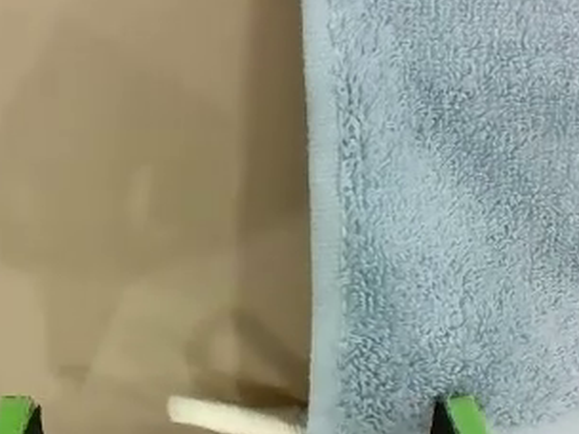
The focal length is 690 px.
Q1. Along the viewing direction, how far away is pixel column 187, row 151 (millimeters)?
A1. Pixel column 187, row 151 sits 140mm from the camera.

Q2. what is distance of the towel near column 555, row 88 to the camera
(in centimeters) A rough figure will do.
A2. Seen from the camera, the towel near column 555, row 88 lies at a depth of 14cm.

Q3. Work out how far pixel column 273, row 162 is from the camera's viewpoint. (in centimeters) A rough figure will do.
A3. Along the camera's viewing axis, pixel column 273, row 162 is 14cm out.

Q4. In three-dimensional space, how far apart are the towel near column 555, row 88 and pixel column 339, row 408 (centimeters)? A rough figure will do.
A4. distance from the towel near column 555, row 88 to pixel column 339, row 408 is roughly 9cm

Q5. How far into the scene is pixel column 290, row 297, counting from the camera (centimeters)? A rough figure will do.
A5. Along the camera's viewing axis, pixel column 290, row 297 is 15cm out.

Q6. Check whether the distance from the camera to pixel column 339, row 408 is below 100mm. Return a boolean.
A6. false

